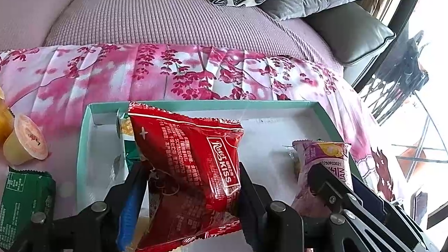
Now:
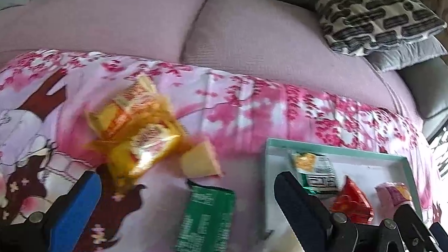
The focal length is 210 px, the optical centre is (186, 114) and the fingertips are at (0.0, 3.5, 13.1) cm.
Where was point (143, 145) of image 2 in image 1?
out of view
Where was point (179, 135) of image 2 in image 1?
out of view
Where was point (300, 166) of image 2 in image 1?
[126, 131]
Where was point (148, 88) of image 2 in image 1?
out of view
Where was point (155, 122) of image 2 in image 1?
out of view
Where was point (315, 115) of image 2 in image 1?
[176, 70]
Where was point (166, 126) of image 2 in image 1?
out of view
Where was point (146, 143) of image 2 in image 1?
out of view
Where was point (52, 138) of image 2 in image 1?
out of view
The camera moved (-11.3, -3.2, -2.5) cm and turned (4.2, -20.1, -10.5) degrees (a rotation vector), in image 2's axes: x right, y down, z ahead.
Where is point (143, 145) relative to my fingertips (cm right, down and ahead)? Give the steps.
Match in image 1: out of view, so can't triangulate
Depth ≈ 19.1 cm
Right of the camera = (x - centre x) * depth / focal length = (143 - 186) * 19.1 / 210 = -3.9 cm
Down from the camera = (y - centre y) * depth / focal length = (145 - 114) * 19.1 / 210 = 2.8 cm
Offset = (right, down, depth) - fingertips = (-3.9, 2.8, 19.1) - (0.0, 3.5, 13.1) = (-3.9, -0.7, 6.0) cm
Between the fingers? no
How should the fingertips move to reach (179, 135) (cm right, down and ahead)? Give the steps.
Match in image 1: out of view, so can't triangulate
Depth ≈ 21.3 cm
Right of the camera = (x - centre x) * depth / focal length = (179 - 186) * 21.3 / 210 = -0.7 cm
Down from the camera = (y - centre y) * depth / focal length = (135 - 114) * 21.3 / 210 = 2.1 cm
Offset = (right, down, depth) - fingertips = (-0.7, 2.1, 21.3) - (0.0, 3.5, 13.1) = (-0.7, -1.4, 8.2) cm
Between the fingers? no
